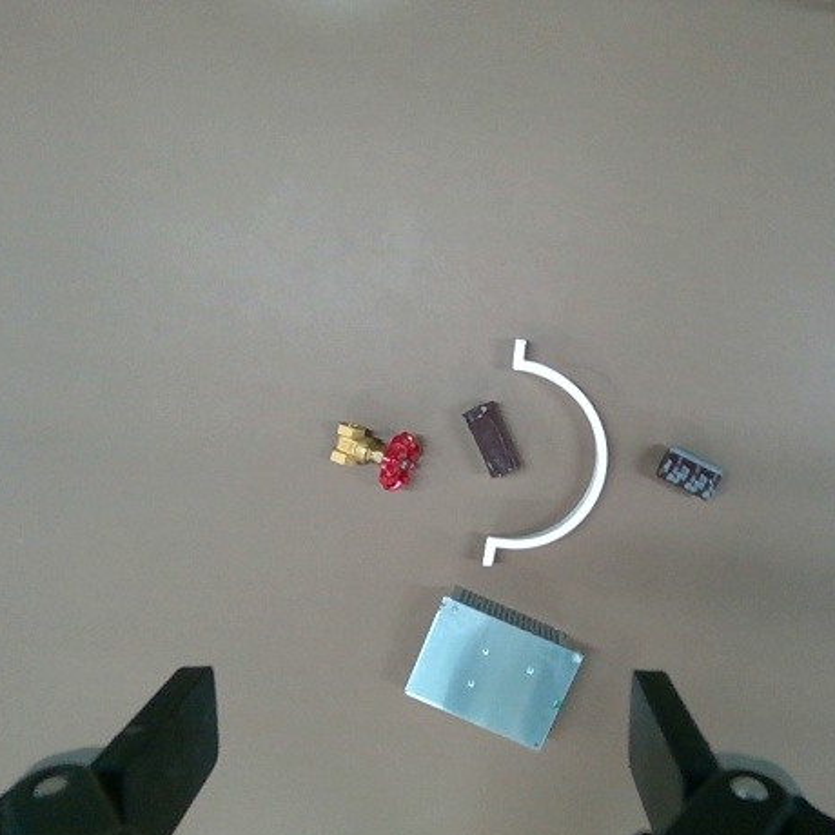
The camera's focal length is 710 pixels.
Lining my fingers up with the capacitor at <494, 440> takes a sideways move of 3 centimetres to the right.
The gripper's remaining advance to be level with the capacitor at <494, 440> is 44 centimetres.
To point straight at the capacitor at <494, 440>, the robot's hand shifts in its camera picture up.
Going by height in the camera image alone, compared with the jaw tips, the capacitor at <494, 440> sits higher.
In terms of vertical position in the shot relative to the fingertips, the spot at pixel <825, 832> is further down.
